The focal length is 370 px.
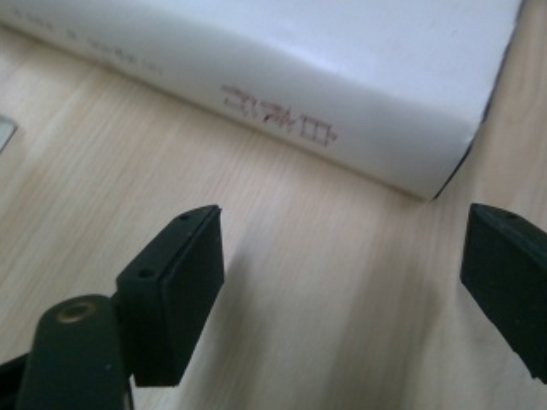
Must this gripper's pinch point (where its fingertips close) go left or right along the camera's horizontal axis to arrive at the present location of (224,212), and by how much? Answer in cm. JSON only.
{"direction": "left", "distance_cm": 3.6}

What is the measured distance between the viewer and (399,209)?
121 millimetres

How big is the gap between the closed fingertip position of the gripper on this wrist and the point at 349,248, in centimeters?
0.9

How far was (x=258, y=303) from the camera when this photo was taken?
11.2cm

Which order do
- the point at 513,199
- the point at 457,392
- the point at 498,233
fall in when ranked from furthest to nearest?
1. the point at 513,199
2. the point at 457,392
3. the point at 498,233

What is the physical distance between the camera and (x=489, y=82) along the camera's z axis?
0.091m

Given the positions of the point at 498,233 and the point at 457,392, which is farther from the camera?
the point at 457,392

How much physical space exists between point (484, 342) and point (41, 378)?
0.107 meters

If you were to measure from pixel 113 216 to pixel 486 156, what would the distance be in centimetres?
13.1

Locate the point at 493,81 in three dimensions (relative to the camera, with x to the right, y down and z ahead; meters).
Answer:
(0.057, -0.032, 0.091)

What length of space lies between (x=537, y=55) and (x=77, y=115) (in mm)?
186

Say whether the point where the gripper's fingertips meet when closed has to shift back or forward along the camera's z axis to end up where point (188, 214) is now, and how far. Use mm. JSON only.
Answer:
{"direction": "back", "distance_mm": 20}

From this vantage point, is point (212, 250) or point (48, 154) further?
point (48, 154)

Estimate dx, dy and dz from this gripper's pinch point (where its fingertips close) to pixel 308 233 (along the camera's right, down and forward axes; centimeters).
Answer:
(-0.9, 0.2, 0.8)

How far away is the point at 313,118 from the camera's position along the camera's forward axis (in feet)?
0.355

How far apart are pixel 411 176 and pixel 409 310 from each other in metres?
0.040

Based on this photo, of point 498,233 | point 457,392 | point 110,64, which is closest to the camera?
point 498,233

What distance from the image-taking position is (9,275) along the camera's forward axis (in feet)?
0.396

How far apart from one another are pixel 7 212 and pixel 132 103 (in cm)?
5.5

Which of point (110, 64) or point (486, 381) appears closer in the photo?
point (486, 381)

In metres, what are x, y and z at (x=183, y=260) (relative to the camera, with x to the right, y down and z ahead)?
(-0.017, 0.011, 0.074)

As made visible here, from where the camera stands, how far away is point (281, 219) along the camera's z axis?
122 millimetres

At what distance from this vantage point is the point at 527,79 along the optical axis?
0.140 metres

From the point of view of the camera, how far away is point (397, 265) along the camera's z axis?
0.373 feet

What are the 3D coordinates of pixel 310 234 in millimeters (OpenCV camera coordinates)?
(12, 10, 120)

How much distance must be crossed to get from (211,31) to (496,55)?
0.079 metres

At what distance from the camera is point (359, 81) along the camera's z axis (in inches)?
3.79
